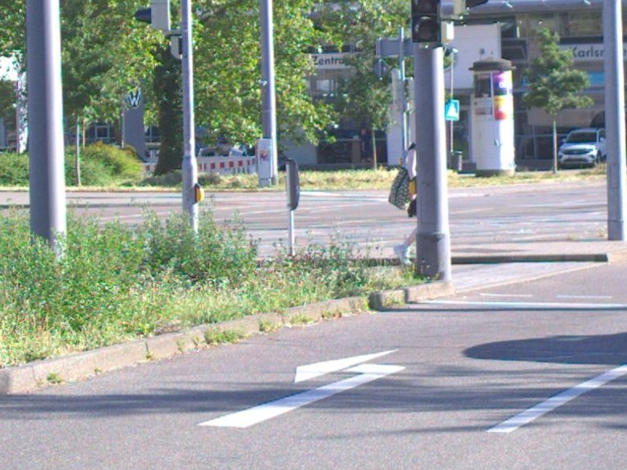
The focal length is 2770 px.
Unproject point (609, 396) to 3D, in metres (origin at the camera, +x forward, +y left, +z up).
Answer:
(15.53, -1.65, -0.89)

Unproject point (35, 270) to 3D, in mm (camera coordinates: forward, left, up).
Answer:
(18961, 1909, -247)

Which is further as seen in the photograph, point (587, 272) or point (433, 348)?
point (587, 272)

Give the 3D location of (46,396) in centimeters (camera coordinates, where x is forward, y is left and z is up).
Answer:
(1532, 148, -89)

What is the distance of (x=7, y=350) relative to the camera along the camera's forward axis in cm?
1688

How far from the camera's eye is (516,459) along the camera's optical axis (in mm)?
12637

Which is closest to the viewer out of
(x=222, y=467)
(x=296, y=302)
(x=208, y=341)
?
(x=222, y=467)

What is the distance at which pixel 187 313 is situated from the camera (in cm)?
1944

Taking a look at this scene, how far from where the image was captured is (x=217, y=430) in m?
13.7

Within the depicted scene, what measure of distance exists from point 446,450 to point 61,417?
2.39 meters

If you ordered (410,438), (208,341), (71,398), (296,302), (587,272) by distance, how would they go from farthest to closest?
(587,272) > (296,302) > (208,341) > (71,398) > (410,438)

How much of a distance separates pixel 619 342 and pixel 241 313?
264cm

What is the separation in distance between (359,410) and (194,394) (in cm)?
118

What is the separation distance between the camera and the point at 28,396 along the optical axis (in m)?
15.2

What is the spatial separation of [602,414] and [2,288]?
701 cm

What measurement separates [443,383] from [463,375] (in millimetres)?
651

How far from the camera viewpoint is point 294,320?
796 inches

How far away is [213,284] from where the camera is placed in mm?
23425

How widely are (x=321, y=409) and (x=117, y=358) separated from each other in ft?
7.08

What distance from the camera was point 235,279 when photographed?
79.1 ft

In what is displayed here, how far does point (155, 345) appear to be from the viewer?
17.6 meters

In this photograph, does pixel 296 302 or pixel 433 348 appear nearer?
pixel 433 348
